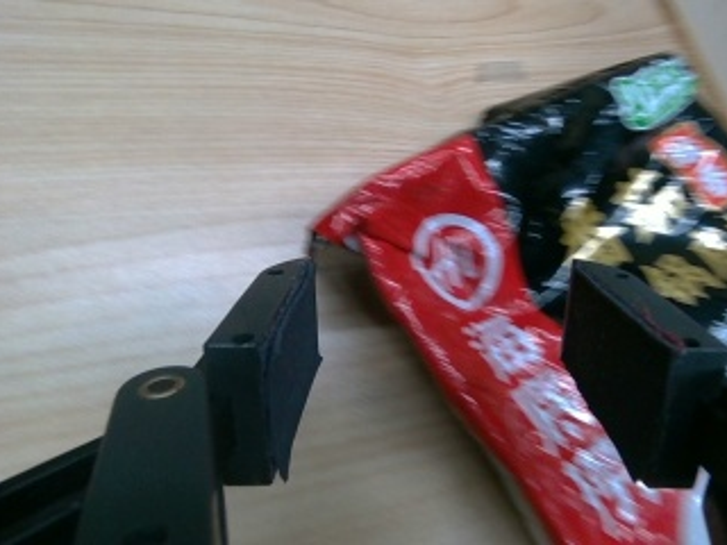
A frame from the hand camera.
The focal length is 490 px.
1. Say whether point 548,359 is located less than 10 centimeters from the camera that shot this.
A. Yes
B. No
B.
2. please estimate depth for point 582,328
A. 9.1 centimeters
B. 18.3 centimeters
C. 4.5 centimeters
A.
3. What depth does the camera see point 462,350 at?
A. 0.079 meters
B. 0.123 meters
B.
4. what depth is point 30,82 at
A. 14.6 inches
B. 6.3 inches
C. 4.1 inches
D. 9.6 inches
B.
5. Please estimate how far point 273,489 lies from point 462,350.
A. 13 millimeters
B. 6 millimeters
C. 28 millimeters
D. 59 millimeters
D.
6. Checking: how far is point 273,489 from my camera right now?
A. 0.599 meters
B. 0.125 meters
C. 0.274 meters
B.
